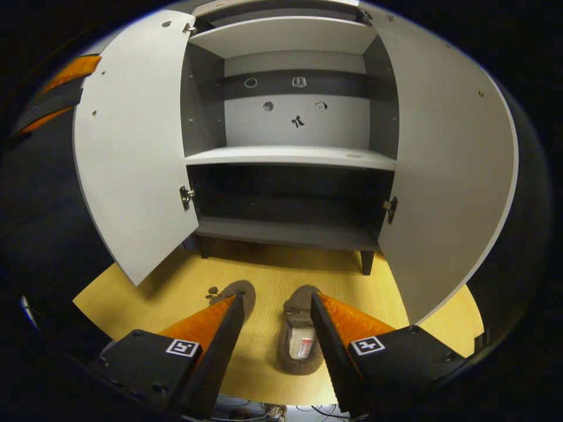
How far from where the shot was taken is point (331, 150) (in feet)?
1.53

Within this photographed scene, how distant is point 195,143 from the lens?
43.9cm

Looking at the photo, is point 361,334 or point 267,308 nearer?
point 361,334

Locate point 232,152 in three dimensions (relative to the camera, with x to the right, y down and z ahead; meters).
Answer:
(-0.120, -0.165, 0.434)

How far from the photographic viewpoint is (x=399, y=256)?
27.7cm

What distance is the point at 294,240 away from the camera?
40.3 cm

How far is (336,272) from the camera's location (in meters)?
0.45

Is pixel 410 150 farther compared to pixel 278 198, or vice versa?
pixel 278 198

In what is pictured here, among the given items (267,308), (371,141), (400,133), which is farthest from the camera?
(371,141)

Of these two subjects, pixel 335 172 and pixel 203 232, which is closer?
pixel 203 232

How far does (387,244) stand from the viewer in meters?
0.33

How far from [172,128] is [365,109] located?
56.5cm

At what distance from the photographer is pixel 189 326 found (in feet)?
0.28

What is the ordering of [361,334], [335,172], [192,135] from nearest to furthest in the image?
1. [361,334]
2. [192,135]
3. [335,172]

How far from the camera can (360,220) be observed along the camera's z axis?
1.592 feet

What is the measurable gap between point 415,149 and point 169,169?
0.48 meters

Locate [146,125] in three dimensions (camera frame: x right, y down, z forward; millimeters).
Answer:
(-256, -190, 252)

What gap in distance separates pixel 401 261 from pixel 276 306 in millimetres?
275

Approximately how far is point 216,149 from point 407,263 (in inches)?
23.07

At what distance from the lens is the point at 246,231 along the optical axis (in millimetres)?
441

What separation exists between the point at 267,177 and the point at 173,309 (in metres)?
0.56

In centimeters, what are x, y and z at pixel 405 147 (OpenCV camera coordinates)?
(22.8, -13.2, 26.9)

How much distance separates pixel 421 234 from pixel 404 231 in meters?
0.05
